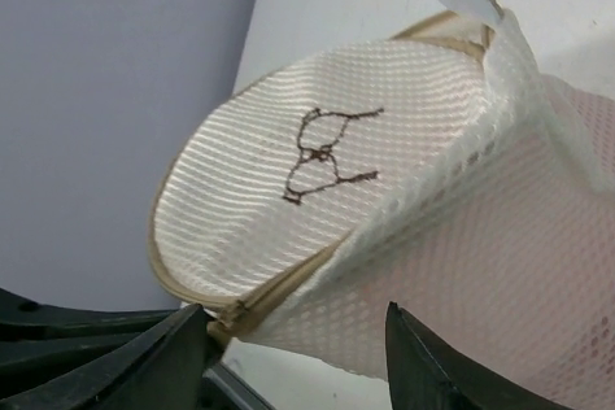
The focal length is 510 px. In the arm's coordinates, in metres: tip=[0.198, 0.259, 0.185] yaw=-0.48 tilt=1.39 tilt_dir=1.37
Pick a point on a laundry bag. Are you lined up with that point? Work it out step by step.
Laundry bag: pixel (567, 286)
Spot straight below the gripper: (322, 324)
Error right in the image ≈ 0.026 m
Error up in the image ≈ 0.021 m
Image right, in the arm's axes = (cos(yaw), sin(yaw)) = (cos(-0.48), sin(-0.48)) = (0.887, -0.462)
Image up, in the arm's axes = (-sin(yaw), cos(yaw)) = (0.462, 0.887)
Move = error right × image right + error up × image up = 0.026 × (0.887, -0.462) + 0.021 × (0.462, 0.887) = (0.033, 0.007) m
Target = tip + move = (0.198, 0.259) + (0.033, 0.007) = (0.231, 0.266) m
Distance to move = √(0.033² + 0.007²) = 0.034 m
Lined up (within 0.02 m)? 0.034 ≥ 0.02, so no
